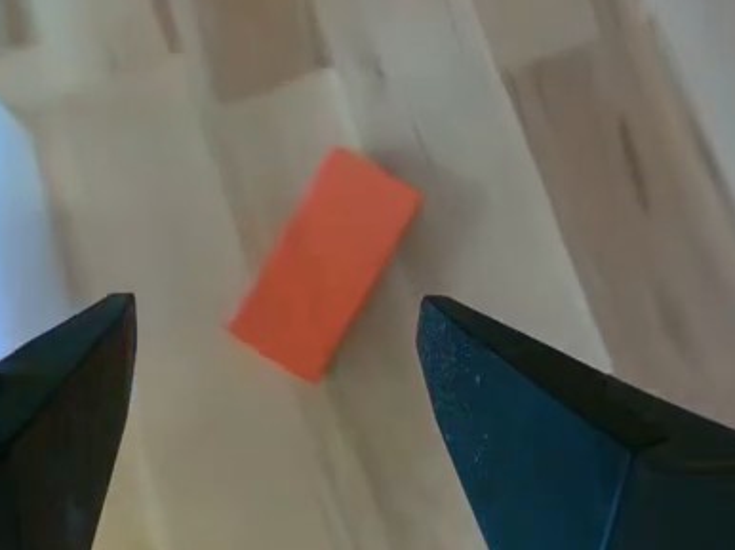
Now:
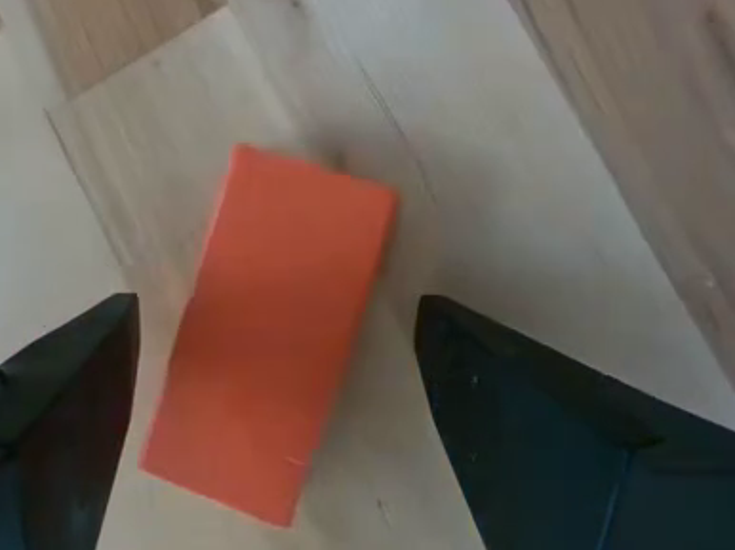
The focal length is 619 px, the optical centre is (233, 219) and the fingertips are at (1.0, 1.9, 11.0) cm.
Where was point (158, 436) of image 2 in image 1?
[246, 316]
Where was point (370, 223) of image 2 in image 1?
[400, 213]
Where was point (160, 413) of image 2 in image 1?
[248, 302]
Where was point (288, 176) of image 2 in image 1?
[359, 173]
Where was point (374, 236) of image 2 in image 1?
[401, 222]
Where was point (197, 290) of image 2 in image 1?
[282, 240]
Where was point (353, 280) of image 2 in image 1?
[381, 249]
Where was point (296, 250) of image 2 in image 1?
[356, 217]
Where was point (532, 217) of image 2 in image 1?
[501, 229]
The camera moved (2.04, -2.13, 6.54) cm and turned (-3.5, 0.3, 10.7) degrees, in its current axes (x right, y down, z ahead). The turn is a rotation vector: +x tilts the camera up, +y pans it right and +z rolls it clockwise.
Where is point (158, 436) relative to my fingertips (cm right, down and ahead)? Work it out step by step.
Match in image 1: (246, 316)
Lens distortion: small
With the camera's turn undone = (246, 316) rotated by (3.5, -0.3, -10.7) degrees = (257, 274)
Disparity in y = 274 - 436 = -162 px
Pixels from centre = 274 - 219 = 55 px
Depth = (focal length * move down - pixels from centre * move ahead) / disparity = (619 * (-2.13) - 55 * 6.54) / (-162) = (-1318.47 - 359.7) / (-162) = -1678.17 / (-162) = 10.4 cm
Right of the camera = (x - centre x) * depth / focal length = (158 - 233) * 10.4 / 619 = -1.3 cm
Down from the camera = (y - centre y) * depth / focal length = (436 - 219) * 10.4 / 619 = 3.6 cm
From the fingertips = (right, down, depth) - fingertips = (-1.3, 3.6, 10.4) - (1.0, 1.9, 11.0) = (-2.3, 1.7, -0.6) cm
Between the fingers? maybe
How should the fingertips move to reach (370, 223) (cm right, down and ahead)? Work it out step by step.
Match in image 1: (400, 213)
Lens distortion: small
With the camera's turn undone = (400, 213) rotated by (3.5, -0.3, -10.7) degrees = (390, 145)
Disparity in y = 145 - 223 = -78 px
Pixels from centre = 145 - 219 = -74 px
Depth = (focal length * move down - pixels from centre * move ahead) / disparity = (619 * (-2.13) - (-74) * 6.54) / (-78) = (-1318.47 - (-483.96)) / (-78) = -834.51 / (-78) = 10.7 cm
Right of the camera = (x - centre x) * depth / focal length = (370 - 233) * 10.7 / 619 = 2.4 cm
Down from the camera = (y - centre y) * depth / focal length = (223 - 219) * 10.7 / 619 = 0.1 cm
From the fingertips = (right, down, depth) - fingertips = (2.4, 0.1, 10.7) - (1.0, 1.9, 11.0) = (1.4, -1.8, -0.3) cm
Between the fingers? maybe
